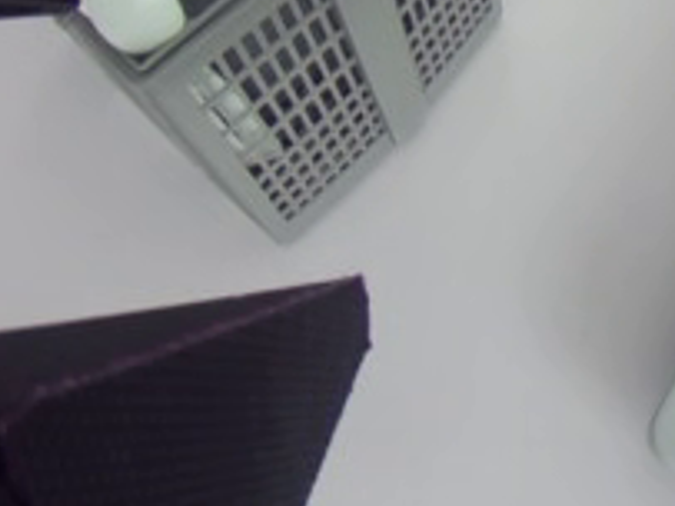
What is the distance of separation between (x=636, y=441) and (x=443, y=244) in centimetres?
10.3

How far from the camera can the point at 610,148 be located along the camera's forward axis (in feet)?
0.92

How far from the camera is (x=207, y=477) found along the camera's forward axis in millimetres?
81

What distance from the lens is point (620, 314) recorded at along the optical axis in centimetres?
25.6

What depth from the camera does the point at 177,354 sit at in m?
0.07

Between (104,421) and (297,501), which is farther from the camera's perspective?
(297,501)

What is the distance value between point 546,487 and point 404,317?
3.19 inches

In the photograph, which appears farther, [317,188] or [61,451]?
[317,188]

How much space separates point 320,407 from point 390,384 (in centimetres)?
16.9

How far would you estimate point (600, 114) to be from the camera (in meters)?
0.29

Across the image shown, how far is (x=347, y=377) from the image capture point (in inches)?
4.58

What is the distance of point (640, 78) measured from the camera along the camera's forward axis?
0.29m

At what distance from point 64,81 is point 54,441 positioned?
375mm

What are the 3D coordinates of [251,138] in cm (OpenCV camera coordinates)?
(-2.9, -3.7, 24.9)

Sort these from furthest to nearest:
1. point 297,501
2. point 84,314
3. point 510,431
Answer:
point 84,314 > point 510,431 > point 297,501

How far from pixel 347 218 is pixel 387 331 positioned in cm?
5.1

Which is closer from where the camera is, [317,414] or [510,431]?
[317,414]

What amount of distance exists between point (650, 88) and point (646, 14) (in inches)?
1.61

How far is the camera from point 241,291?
0.31 m

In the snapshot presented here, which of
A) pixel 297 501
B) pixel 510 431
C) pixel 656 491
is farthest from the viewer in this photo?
pixel 510 431

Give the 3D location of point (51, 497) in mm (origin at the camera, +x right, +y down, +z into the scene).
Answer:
(-25, 21, 59)

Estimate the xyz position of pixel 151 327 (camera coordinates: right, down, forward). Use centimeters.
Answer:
(-2.0, 0.8, 8.0)

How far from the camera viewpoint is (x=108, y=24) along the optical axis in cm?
19.7
